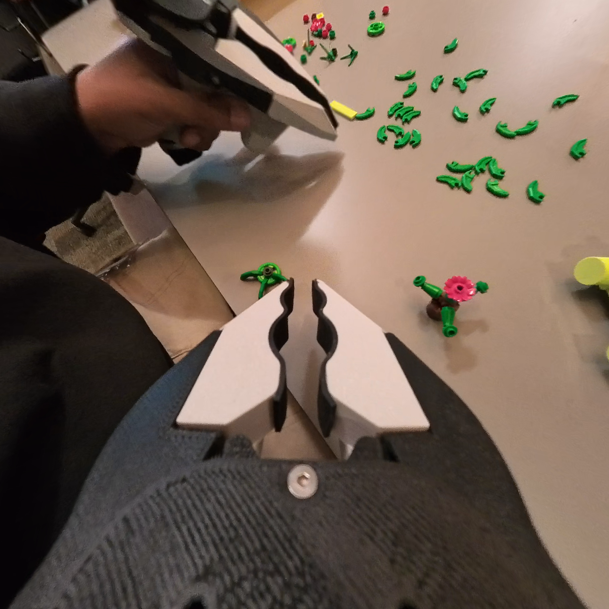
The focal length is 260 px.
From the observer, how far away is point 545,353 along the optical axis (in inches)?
5.96

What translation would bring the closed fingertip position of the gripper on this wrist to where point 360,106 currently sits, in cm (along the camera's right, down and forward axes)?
(5.5, -18.0, 9.8)

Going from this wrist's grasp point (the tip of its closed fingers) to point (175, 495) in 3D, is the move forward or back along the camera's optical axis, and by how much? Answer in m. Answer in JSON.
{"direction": "back", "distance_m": 0.105}

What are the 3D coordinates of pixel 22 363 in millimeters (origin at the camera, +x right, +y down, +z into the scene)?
(-159, 33, 144)

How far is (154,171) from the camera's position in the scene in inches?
10.73

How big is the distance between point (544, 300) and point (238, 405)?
19.5 centimetres

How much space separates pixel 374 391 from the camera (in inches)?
2.84

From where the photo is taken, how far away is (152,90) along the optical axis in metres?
0.177

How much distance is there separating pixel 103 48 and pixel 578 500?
2.322ft

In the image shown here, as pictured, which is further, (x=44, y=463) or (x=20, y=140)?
(x=20, y=140)

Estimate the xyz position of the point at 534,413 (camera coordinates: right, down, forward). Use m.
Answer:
(0.128, 0.061, 0.142)

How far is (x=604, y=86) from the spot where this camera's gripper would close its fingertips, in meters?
0.297

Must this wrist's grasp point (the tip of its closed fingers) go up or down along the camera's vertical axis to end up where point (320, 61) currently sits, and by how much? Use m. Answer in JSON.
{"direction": "up", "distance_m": 0.257}

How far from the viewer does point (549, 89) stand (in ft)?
0.708

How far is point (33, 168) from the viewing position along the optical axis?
19.8 cm

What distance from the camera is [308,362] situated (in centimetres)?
17.6

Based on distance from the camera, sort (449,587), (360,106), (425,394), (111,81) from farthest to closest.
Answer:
1. (360,106)
2. (111,81)
3. (425,394)
4. (449,587)

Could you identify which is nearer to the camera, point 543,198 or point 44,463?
point 44,463

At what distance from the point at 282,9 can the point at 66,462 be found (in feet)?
1.709

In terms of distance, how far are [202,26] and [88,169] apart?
0.466ft

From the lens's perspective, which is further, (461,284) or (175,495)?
(461,284)

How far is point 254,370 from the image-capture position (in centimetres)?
7.9

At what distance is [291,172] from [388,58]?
0.558ft

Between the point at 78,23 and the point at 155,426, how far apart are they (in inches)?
28.32

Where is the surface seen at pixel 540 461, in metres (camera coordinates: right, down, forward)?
(0.125, 0.083, 0.135)

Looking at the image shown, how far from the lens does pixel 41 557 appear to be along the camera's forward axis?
0.373 ft

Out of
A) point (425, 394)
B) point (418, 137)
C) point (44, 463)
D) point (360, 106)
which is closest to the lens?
point (425, 394)
